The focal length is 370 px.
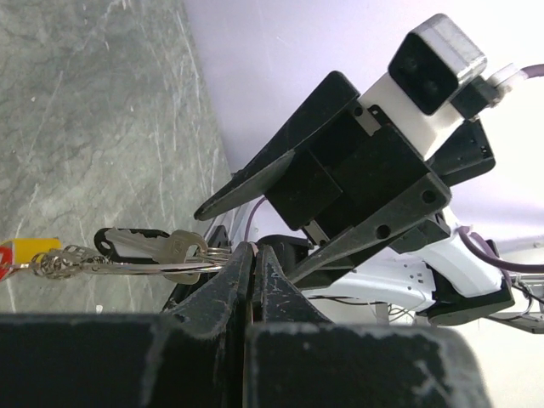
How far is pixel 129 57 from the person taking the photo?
1.366 ft

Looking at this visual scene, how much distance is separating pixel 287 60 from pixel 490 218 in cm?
50.7

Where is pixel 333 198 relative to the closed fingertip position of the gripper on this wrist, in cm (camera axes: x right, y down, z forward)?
(4.7, -2.2, 9.6)

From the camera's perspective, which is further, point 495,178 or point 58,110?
point 495,178

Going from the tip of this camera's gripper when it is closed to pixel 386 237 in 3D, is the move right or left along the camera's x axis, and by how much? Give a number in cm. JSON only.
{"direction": "right", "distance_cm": 7.3}

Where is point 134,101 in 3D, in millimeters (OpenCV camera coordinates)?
(-156, -116, 416)

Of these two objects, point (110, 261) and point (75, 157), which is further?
point (75, 157)

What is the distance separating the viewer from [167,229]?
45.7cm

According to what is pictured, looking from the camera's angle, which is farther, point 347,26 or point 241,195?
point 347,26

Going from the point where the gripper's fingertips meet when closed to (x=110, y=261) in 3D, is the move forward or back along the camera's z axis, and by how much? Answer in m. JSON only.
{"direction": "forward", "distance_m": 0.031}

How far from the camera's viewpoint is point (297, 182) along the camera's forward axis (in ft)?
0.83

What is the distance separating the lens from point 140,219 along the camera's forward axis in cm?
40.1

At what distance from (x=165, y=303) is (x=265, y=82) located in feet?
1.43

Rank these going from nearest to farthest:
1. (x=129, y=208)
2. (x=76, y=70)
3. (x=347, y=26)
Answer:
(x=76, y=70) < (x=129, y=208) < (x=347, y=26)

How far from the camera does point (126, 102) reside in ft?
1.31

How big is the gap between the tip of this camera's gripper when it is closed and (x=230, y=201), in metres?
0.07

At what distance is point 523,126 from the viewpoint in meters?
0.64

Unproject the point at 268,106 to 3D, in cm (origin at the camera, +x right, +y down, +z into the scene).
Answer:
(-0.7, -18.5, 69.9)

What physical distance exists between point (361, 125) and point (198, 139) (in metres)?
0.39

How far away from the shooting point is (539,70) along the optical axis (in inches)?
8.58

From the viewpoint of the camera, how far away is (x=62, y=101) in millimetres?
309

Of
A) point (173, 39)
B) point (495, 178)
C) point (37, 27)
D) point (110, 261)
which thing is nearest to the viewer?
point (110, 261)

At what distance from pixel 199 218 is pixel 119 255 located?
0.151 ft

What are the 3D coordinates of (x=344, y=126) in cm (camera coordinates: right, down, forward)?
(4.8, -5.1, 24.0)

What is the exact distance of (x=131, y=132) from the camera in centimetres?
40.4

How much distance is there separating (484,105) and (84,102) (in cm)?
32.1

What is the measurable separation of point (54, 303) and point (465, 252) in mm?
412
